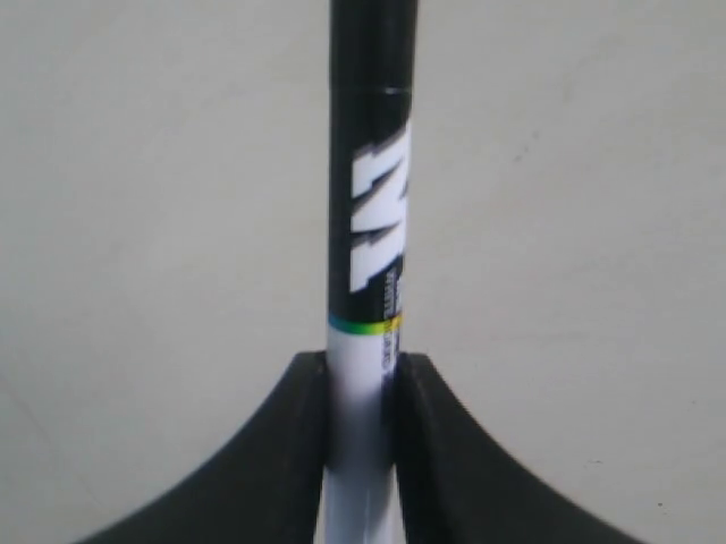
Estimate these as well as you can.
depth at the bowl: no bowl in this image
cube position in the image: not in this picture
marker in view: yes
